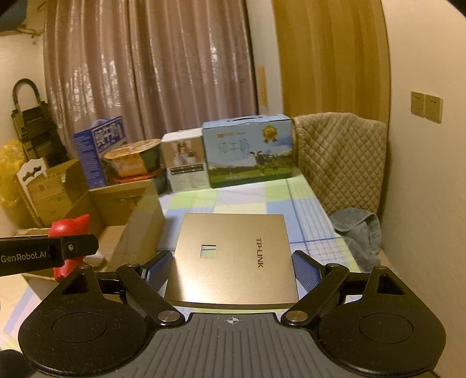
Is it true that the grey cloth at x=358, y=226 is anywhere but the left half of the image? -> yes
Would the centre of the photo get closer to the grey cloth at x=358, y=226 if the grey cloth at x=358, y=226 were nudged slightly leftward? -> yes
